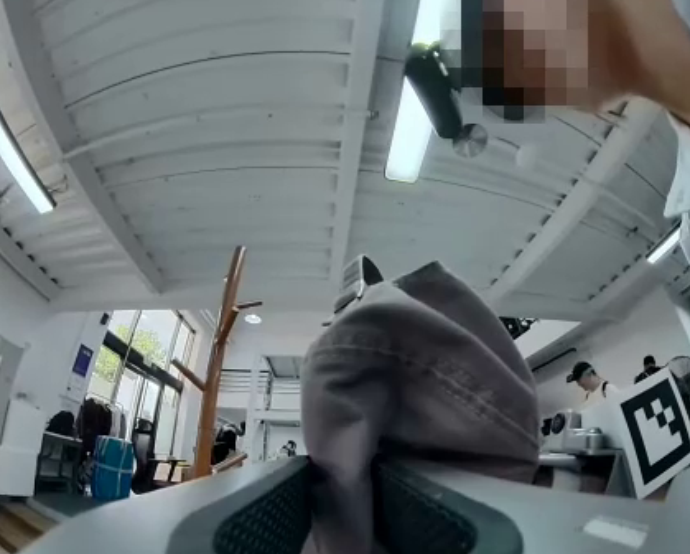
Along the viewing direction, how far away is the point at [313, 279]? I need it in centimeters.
266.0 centimeters.

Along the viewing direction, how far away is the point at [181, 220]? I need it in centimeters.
194.0 centimeters.

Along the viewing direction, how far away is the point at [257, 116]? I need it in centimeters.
143.7 centimeters.

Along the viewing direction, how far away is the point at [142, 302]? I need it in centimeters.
232.6 centimeters.

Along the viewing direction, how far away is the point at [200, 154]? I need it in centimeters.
155.2 centimeters.

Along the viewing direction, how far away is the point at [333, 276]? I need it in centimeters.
245.3 centimeters.

